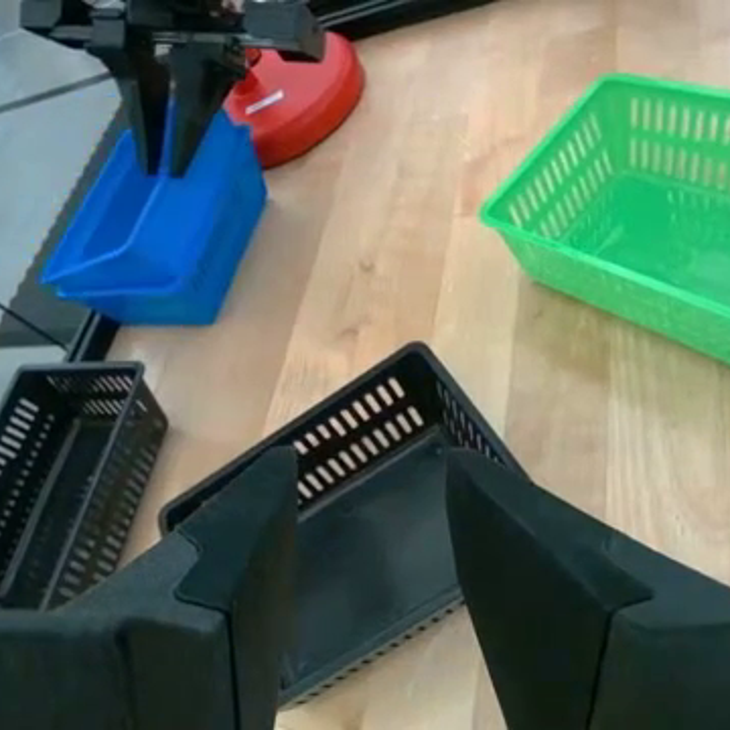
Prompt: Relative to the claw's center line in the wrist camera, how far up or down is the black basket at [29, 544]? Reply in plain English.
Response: In the eye-in-hand camera, the up/down gap between the gripper's aim and the black basket at [29, 544] is 19.2 centimetres down.

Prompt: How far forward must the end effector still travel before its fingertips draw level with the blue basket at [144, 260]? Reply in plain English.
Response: Moving straight along its axis, the tool tip reaches the level of the blue basket at [144, 260] after 30.0 centimetres.

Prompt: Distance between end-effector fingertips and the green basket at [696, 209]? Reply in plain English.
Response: Distance from the claw tips to the green basket at [696, 209] is estimated at 31.9 centimetres.

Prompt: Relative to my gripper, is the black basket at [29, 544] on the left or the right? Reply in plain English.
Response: Relative to the end effector, the black basket at [29, 544] falls on the left.

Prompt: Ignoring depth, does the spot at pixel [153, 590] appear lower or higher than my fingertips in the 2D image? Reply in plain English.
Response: The spot at pixel [153, 590] is lower in the 2D image.

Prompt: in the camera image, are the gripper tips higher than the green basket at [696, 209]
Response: No.

